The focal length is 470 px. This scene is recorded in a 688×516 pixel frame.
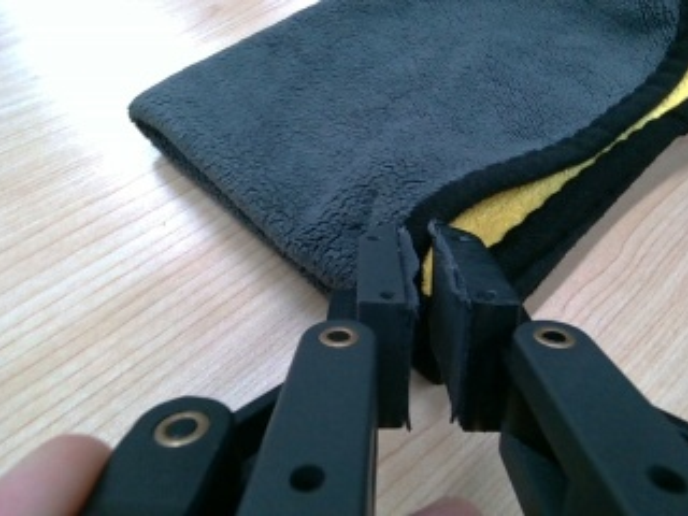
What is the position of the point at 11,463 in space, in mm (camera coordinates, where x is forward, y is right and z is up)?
(121, -84, -52)

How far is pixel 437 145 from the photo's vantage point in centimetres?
15.4

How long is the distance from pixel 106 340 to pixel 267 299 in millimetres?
48

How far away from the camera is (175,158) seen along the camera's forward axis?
0.174 metres

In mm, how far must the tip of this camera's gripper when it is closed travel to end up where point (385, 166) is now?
49

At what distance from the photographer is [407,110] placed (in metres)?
0.168

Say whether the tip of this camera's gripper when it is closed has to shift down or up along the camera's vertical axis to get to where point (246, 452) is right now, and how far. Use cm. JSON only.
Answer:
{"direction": "down", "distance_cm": 2.2}

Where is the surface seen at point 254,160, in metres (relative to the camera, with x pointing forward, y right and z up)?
(0.154, -0.029, 0.032)

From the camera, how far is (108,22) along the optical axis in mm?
256

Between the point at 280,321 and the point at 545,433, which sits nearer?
the point at 545,433

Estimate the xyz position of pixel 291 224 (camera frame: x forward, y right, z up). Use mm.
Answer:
(127, -14, 9)

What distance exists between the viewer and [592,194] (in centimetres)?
15.1

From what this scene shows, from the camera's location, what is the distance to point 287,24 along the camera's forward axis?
192mm

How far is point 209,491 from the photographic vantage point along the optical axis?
53 millimetres

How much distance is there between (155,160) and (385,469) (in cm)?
14.3

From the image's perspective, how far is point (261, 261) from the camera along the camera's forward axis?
0.505ft

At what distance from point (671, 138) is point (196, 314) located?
0.180m

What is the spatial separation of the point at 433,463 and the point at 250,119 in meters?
0.125

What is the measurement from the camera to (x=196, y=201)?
172mm

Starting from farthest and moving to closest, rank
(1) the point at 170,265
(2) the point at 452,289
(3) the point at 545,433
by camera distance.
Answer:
(1) the point at 170,265 → (2) the point at 452,289 → (3) the point at 545,433

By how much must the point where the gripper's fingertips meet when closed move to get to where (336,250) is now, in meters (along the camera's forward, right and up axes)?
(0.008, -0.018, 0.008)

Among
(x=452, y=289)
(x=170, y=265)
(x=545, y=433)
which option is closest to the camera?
(x=545, y=433)

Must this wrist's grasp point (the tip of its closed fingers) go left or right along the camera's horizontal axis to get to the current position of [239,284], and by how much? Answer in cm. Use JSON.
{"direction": "left", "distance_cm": 4.9}

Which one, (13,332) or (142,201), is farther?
(142,201)

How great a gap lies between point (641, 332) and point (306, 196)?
10.5 centimetres

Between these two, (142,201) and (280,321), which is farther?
(142,201)

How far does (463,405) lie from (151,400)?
0.289 ft
